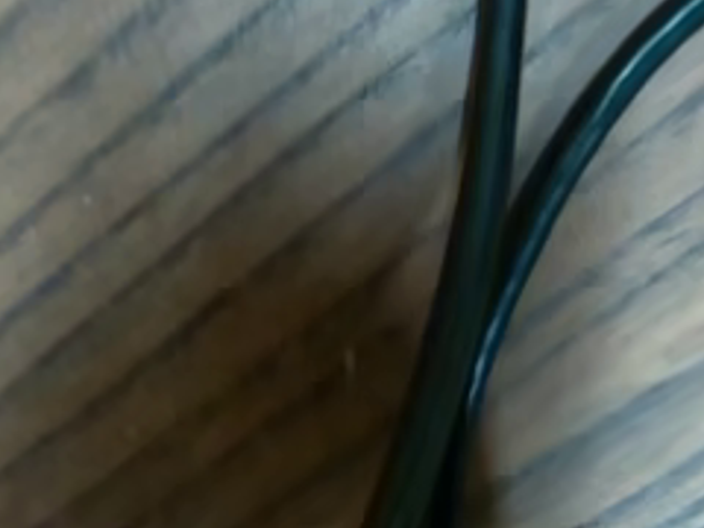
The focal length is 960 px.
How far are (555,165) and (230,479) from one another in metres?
0.052

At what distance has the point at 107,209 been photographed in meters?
0.108

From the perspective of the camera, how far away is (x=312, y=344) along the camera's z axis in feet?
0.357

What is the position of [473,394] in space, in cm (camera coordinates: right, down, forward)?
(1.4, 1.5, 10.8)

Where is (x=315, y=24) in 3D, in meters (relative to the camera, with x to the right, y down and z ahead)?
(-0.004, -0.026, 0.105)

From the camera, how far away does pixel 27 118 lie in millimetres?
108

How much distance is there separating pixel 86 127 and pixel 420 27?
39mm

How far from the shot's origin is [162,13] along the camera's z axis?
0.348 feet

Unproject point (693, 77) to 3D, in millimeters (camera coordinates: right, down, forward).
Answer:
(38, -21, 104)

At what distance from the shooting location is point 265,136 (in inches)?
4.21

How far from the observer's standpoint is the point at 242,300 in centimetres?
10.9

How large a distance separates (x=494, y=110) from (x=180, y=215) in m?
0.037

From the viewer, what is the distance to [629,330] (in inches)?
4.23

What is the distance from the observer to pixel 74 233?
0.109 meters

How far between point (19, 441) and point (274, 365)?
0.031 m

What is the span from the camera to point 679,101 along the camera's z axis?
0.105m
